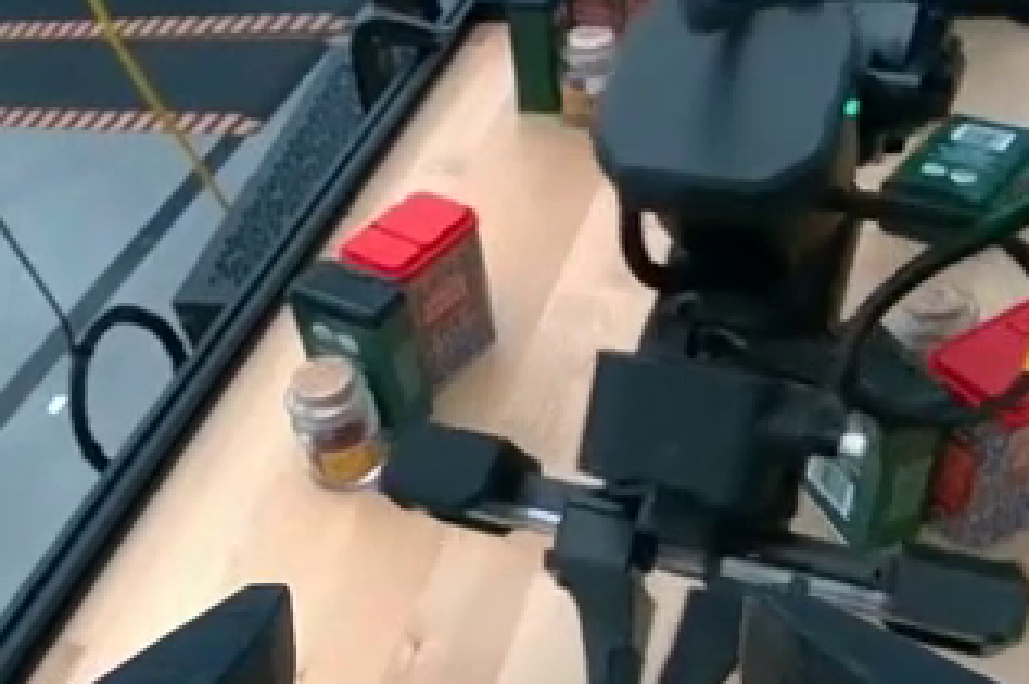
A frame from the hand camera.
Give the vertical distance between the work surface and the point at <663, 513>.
0.140 m

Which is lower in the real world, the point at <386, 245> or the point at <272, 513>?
the point at <272, 513>

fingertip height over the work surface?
0.281 m

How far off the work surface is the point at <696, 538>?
0.132 m

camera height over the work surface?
0.373 m

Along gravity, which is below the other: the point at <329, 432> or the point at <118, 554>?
the point at <118, 554>

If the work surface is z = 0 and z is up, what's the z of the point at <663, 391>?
0.190 m

